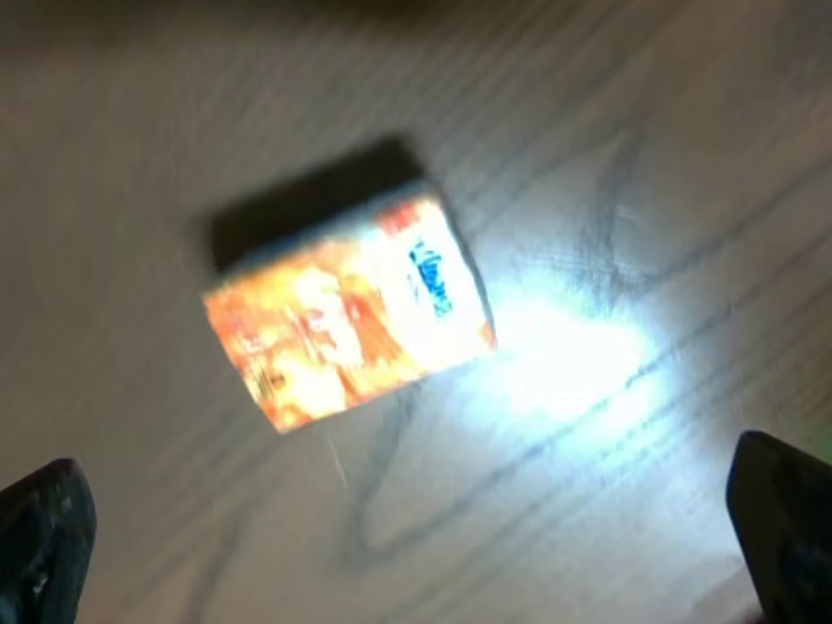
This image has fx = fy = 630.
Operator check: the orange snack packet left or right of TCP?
Left

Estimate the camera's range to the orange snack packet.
179 millimetres

